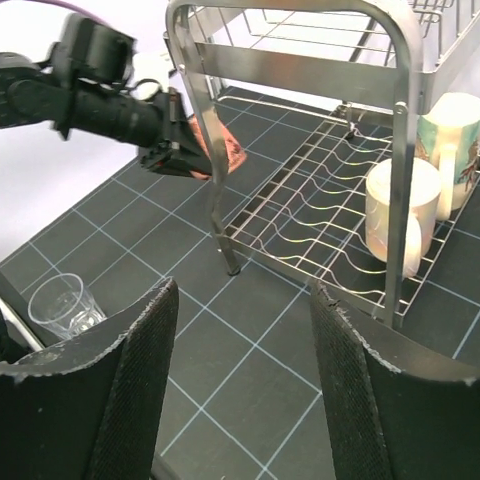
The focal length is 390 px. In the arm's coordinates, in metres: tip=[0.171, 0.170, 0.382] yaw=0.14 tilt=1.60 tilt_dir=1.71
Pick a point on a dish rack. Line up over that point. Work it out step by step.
Dish rack: at (383, 70)
Spot straight below the gripper: (323, 479)
Offset right in the image ≈ 0.084 m
Offset up in the image ≈ 0.154 m
Image right, in the arm's axes = (cos(yaw), sin(yaw)) = (cos(0.14), sin(0.14)) = (0.990, 0.140)
Image up, in the arm's axes = (-sin(yaw), cos(yaw)) = (-0.140, 0.990)
Move = offset right × image right + offset up × image up = 0.084 × (0.990, 0.140) + 0.154 × (-0.140, 0.990) = (0.062, 0.164) m
New position = tip + move = (0.171, 0.170) + (0.062, 0.164) = (0.233, 0.334) m
Distance to move = √(0.062² + 0.164²) = 0.175 m
Lined up to begin with (within 0.02 m)? 0.175 ≥ 0.02, so no
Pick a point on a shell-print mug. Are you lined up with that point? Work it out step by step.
Shell-print mug: at (450, 130)
Spot straight below the gripper: (323, 479)
Offset right in the image ≈ 0.204 m
Offset up in the image ≈ 0.323 m
Image right, in the arm's axes = (cos(yaw), sin(yaw)) = (cos(0.14), sin(0.14)) = (0.990, 0.140)
Image up, in the arm's axes = (-sin(yaw), cos(yaw)) = (-0.140, 0.990)
Move = offset right × image right + offset up × image up = 0.204 × (0.990, 0.140) + 0.323 × (-0.140, 0.990) = (0.157, 0.348) m
New position = tip + move = (0.171, 0.170) + (0.157, 0.348) = (0.328, 0.518) m
Distance to move = √(0.157² + 0.348²) = 0.382 m
Lined up (within 0.02 m)? 0.382 ≥ 0.02, so no
